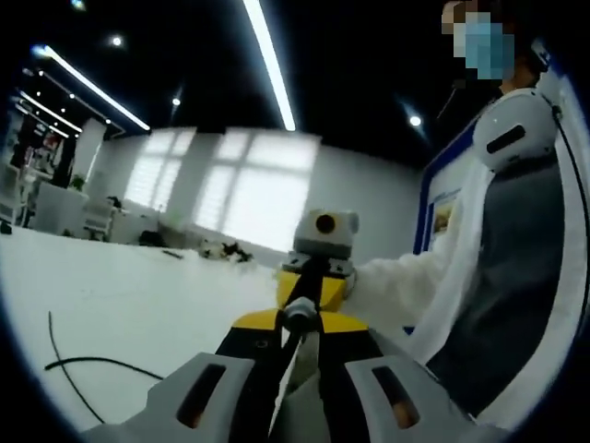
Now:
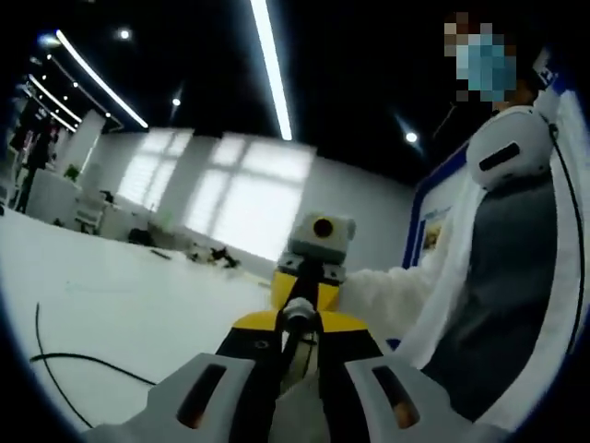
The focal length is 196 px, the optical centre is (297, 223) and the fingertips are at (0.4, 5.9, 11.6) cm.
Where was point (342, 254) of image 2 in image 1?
[347, 248]
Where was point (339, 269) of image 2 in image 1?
[346, 263]
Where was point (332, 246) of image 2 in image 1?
[336, 241]
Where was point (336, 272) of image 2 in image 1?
[342, 266]
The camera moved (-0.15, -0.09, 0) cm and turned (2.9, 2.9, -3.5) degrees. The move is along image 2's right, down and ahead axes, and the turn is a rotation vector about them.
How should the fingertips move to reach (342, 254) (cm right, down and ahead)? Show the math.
Same point in image 1: (347, 248)
Lens distortion: small
With the camera's turn undone = (347, 248) rotated by (-2.9, -2.9, 3.5) degrees = (335, 261)
Shift in x = 335 − 342 = -7 px, too small to triangulate
Estimated depth ≈ 25.2 cm
Right of the camera = (x − centre x) × depth / focal length = (342 − 297) × 25.2 / 196 = 5.8 cm
Down from the camera = (y − centre y) × depth / focal length = (254 − 223) × 25.2 / 196 = 4.0 cm
Offset = (right, down, depth) − fingertips = (5.8, 4.0, 25.2) − (0.4, 5.9, 11.6) = (5.4, -1.9, 13.6) cm
Between the fingers? no
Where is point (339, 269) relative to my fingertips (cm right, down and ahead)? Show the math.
Same point in image 1: (346, 263)
Lens distortion: small
With the camera's turn undone = (346, 263) rotated by (-2.9, -2.9, 3.5) degrees = (333, 276)
Shift in y = 276 − 269 = 7 px, too small to triangulate
Estimated depth ≈ 24.3 cm
Right of the camera ≈ 5.4 cm
Down from the camera ≈ 5.9 cm
Offset = (right, down, depth) − fingertips = (5.4, 5.9, 24.3) − (0.4, 5.9, 11.6) = (5.0, 0.0, 12.7) cm
Between the fingers? no
